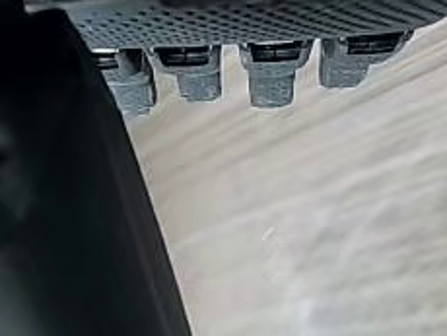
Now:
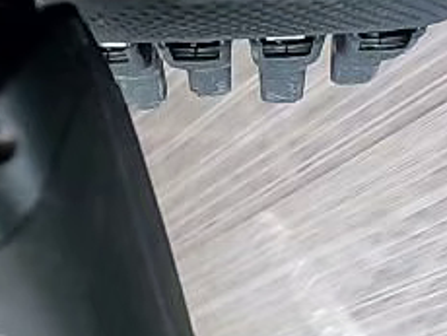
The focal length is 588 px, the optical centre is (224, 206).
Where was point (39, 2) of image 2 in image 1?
on the gripper
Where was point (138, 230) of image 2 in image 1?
on the gripper
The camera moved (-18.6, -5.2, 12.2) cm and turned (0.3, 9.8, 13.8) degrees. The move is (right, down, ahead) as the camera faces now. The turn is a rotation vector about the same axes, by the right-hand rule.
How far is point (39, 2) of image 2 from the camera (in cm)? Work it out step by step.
Same point in image 1: it moves with the camera, so can't triangulate
Estimated depth: about 6.2 cm
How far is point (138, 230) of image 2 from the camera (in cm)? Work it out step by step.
Same point in image 1: it moves with the camera, so can't triangulate
Estimated depth: about 6.6 cm
